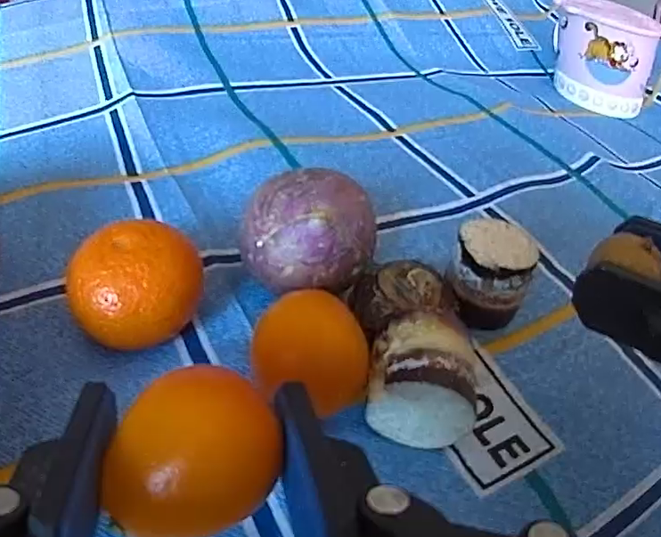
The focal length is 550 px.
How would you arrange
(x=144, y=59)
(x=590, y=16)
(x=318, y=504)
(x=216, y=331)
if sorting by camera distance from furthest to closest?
(x=590, y=16) → (x=144, y=59) → (x=216, y=331) → (x=318, y=504)

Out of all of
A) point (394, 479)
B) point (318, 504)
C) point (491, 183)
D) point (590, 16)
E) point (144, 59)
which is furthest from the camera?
point (590, 16)

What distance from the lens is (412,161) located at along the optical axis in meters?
0.296

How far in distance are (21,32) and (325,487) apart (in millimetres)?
399

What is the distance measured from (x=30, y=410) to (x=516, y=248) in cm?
17.8

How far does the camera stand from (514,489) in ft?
0.485

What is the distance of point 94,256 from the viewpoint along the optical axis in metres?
0.162

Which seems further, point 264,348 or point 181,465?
point 264,348

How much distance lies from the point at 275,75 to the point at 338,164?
0.122m

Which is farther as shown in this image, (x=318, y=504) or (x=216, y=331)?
(x=216, y=331)

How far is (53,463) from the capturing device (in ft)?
0.265

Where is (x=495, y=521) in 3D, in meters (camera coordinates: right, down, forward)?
(0.051, 0.070, 0.139)

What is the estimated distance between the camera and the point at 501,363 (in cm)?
18.9

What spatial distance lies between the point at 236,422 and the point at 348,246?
0.301 feet

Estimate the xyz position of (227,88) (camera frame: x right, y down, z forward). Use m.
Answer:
(-0.063, -0.117, 0.336)

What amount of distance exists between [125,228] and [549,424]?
0.157m

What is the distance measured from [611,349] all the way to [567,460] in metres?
0.062

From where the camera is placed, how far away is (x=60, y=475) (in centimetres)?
7.8

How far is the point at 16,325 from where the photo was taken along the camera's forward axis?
176mm

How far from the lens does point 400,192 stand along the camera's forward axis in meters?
0.269

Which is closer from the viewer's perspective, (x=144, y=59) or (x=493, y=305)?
(x=493, y=305)

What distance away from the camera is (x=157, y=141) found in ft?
0.930

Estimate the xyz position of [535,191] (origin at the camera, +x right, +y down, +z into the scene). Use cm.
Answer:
(11.3, -4.0, 27.8)
